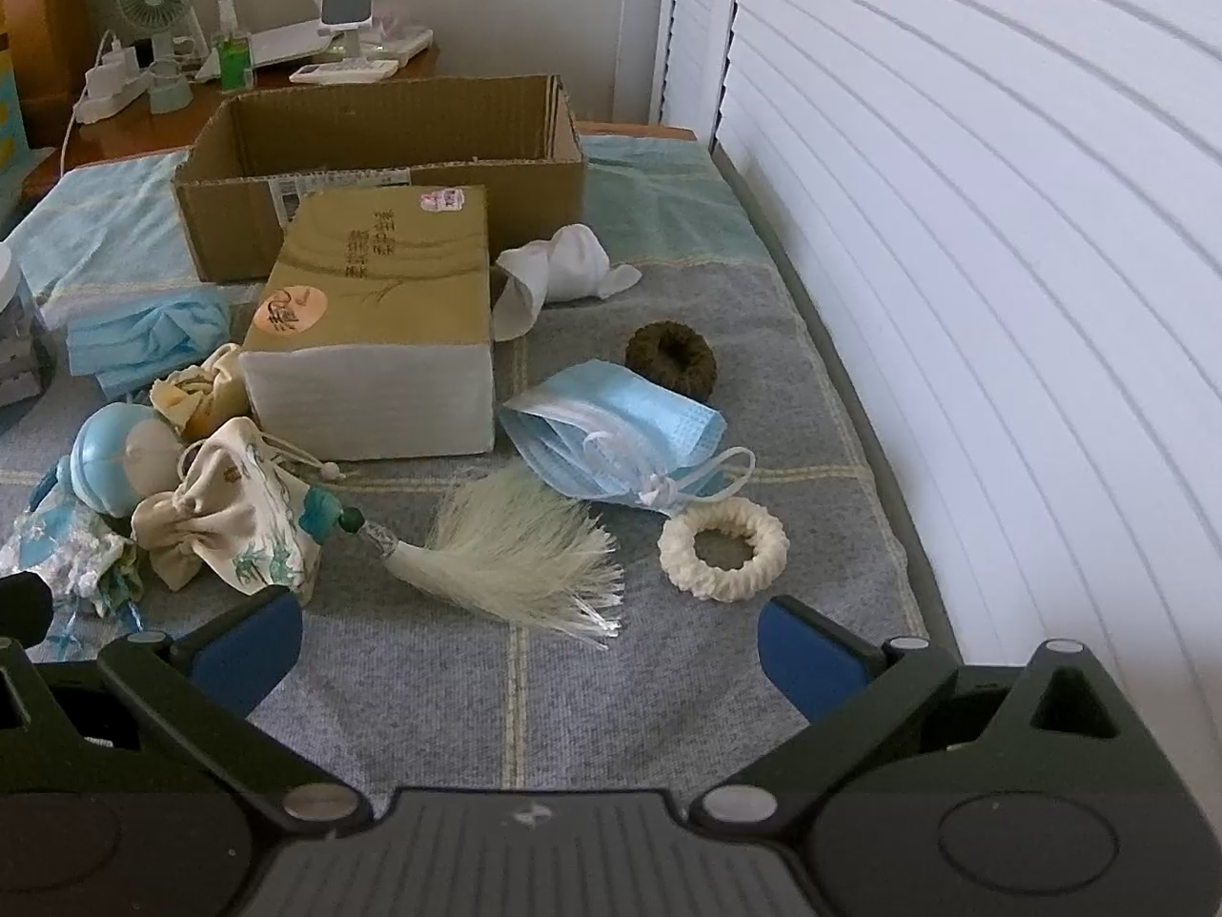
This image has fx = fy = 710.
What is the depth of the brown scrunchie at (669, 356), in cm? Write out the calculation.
Real size: about 4.2 cm
Opposite edges: (630, 336), (717, 375)
Size in the image = sqrt((717 - 630)^2 + (375 - 336)^2) = 95 px
Depth = focal length * real size / size in the image = 710 * 4.2 / 95 = 31.4 cm
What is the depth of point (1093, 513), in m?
0.165
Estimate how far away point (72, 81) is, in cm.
76.5
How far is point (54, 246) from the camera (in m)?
0.429
